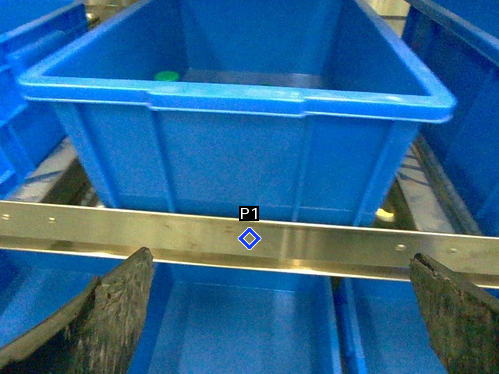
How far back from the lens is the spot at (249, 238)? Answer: 31.0 centimetres
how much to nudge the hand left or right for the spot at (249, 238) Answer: 0.8 centimetres left
